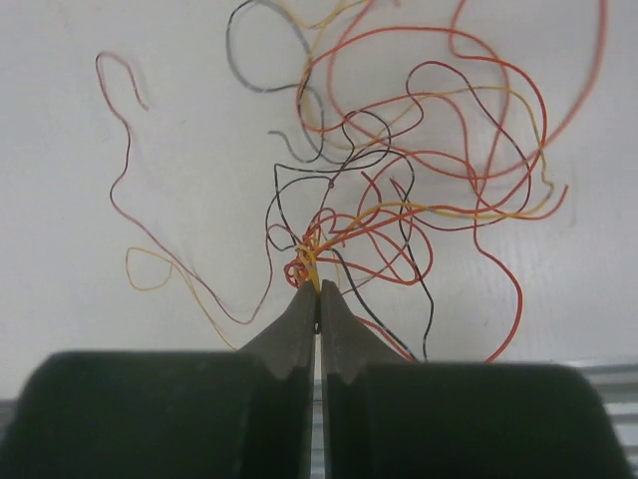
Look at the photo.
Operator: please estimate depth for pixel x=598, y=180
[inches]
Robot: about 10.8 inches
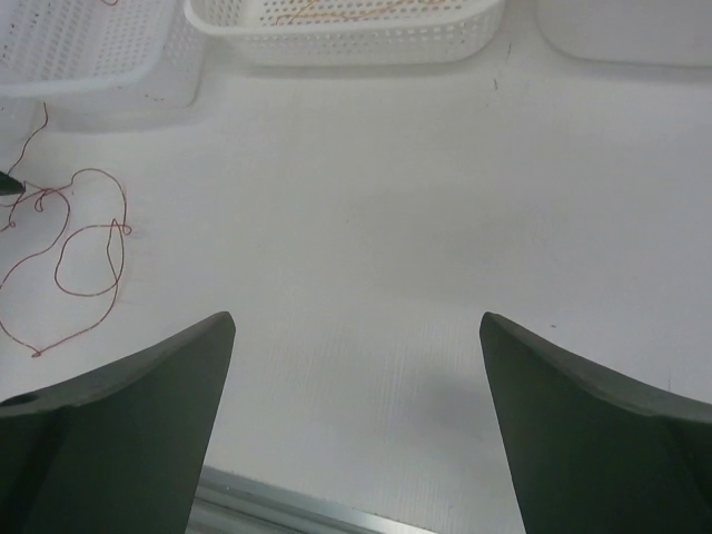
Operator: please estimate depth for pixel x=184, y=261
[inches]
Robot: about 19.2 inches
